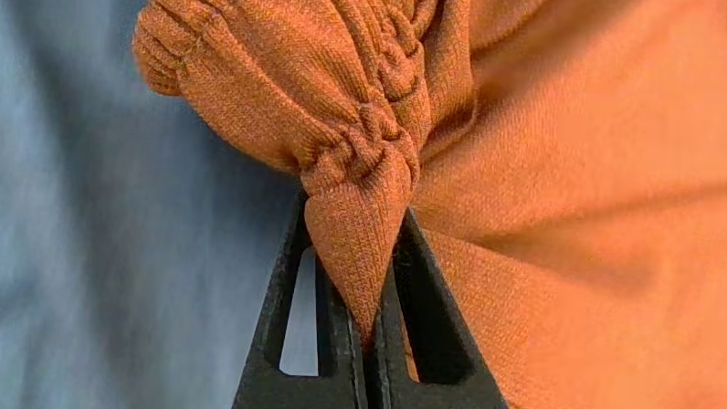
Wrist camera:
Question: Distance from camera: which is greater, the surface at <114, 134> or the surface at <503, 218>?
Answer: the surface at <503, 218>

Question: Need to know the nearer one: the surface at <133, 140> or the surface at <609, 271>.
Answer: the surface at <133, 140>

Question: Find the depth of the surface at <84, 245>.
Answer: 13.2 cm

